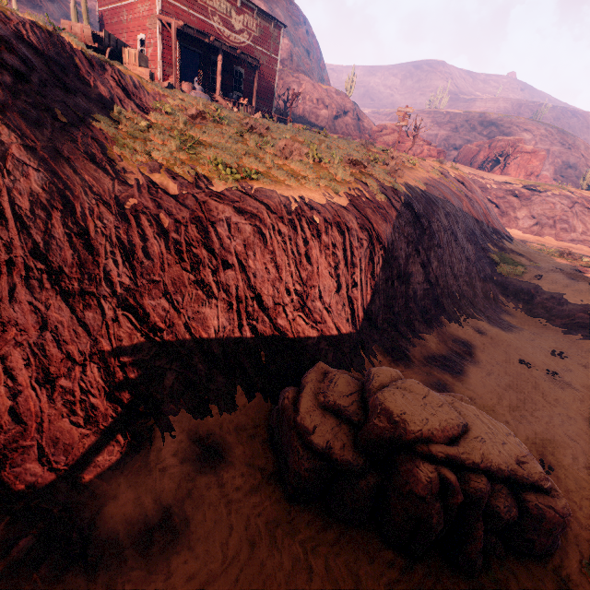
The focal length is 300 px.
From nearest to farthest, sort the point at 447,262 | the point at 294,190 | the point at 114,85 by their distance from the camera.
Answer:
the point at 294,190 → the point at 114,85 → the point at 447,262

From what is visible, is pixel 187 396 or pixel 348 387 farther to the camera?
pixel 187 396

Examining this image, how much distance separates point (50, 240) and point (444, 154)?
49.5 m

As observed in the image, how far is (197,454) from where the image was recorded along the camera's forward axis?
19.3 feet

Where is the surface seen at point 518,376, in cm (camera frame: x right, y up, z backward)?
(792, -289, -1045)

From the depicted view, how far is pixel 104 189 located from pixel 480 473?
30.5ft

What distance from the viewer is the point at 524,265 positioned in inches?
713

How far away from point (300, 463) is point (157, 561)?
2497 millimetres

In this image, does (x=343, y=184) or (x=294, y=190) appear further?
(x=343, y=184)

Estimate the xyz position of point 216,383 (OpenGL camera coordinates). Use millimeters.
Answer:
(-1885, -2105, -7055)

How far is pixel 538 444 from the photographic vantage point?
25.3ft

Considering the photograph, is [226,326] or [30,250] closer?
[30,250]

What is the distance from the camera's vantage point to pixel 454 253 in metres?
15.0

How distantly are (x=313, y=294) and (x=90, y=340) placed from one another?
18.1 ft

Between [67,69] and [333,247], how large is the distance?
32.5 feet

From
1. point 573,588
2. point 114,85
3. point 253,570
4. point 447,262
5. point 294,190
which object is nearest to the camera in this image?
point 253,570

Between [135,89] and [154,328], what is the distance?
10.7 meters

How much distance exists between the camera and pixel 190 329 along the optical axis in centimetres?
701

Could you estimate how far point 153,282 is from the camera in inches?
262

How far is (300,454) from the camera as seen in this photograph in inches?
205

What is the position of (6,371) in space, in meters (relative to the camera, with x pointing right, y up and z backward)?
(-4.98, -1.31, -5.10)

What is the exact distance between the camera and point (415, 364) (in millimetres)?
9977

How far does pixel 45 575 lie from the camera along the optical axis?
4.02m
